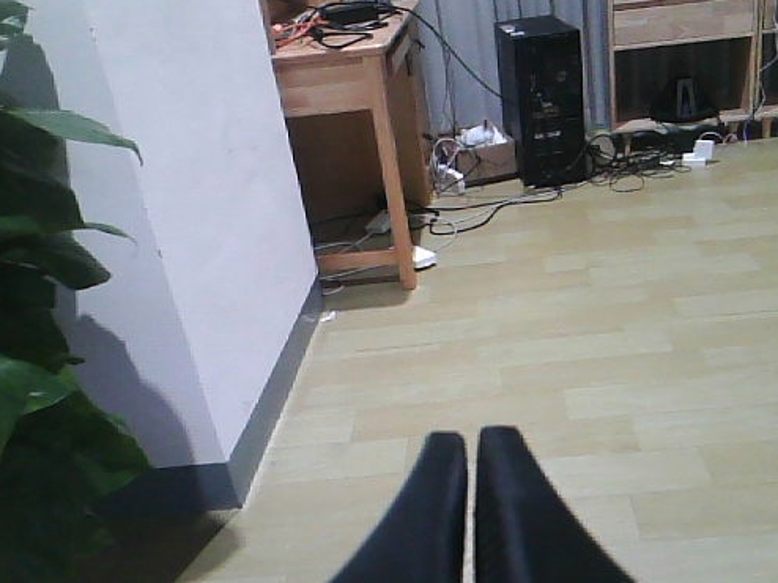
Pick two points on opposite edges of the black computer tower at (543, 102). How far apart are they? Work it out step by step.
Real size ≈ 65.3 cm
Edges: (536, 18), (551, 184)
Size in the image = sqrt((551 - 536)^2 + (184 - 18)^2) = 167 px
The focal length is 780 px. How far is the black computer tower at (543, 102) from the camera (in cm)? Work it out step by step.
Depth = focal length * real size / size in the image = 780 * 65.3 / 167 = 305.0 cm
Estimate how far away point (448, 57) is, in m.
3.605
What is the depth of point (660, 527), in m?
1.376
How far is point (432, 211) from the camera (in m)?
3.025
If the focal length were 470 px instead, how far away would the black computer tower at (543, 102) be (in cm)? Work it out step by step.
Depth = focal length * real size / size in the image = 470 * 65.3 / 167 = 183.8 cm
